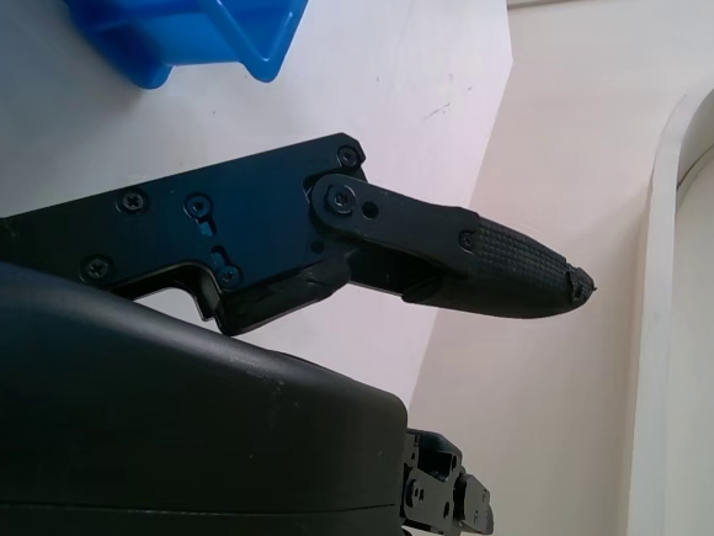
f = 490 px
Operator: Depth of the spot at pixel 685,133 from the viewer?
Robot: 58.2 cm.
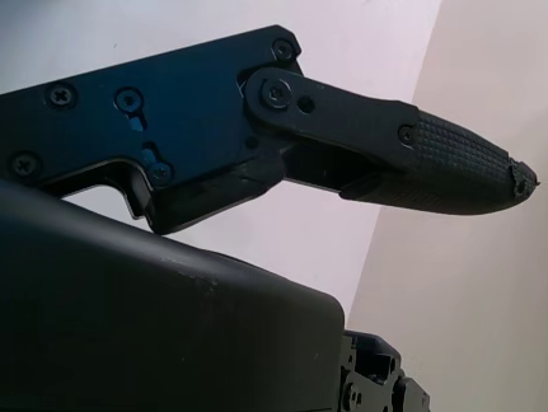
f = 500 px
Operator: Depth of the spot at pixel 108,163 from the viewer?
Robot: 7.9 cm.
